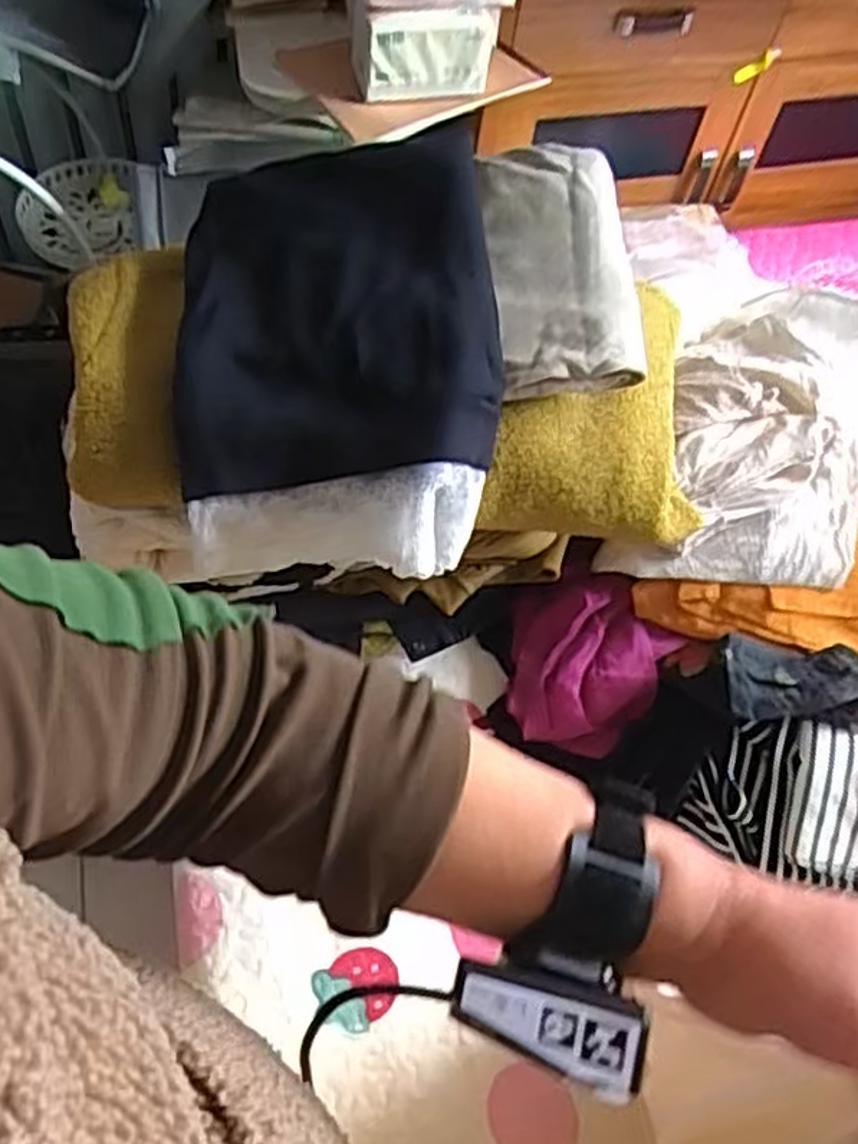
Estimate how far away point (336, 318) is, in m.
0.69
